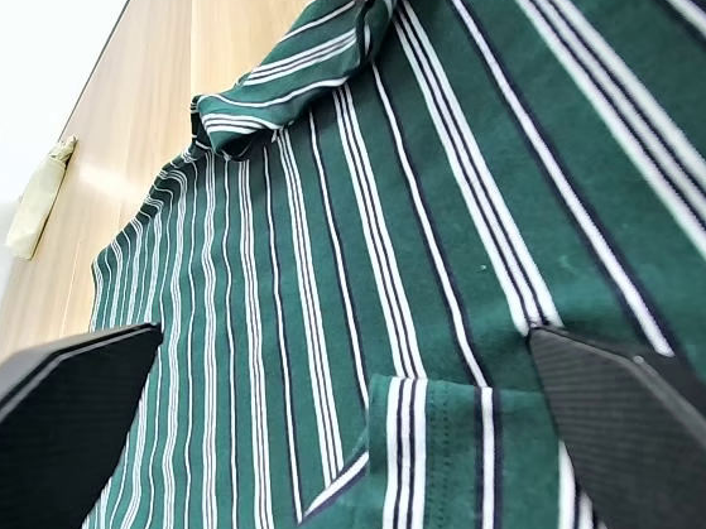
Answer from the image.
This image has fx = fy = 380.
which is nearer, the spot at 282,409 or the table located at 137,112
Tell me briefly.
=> The spot at 282,409 is closer.
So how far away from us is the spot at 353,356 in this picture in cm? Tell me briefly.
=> It's roughly 14.1 centimetres from the lens.
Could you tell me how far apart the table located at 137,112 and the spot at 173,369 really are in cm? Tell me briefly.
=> 33.0 centimetres or so.
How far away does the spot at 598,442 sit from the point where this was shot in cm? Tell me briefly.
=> Estimated at 6.7 centimetres.
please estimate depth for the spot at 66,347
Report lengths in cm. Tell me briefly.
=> Around 6.2 centimetres.
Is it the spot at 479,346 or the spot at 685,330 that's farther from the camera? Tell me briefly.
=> The spot at 479,346 is deeper.
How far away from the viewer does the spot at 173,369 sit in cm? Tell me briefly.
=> About 23.1 centimetres.
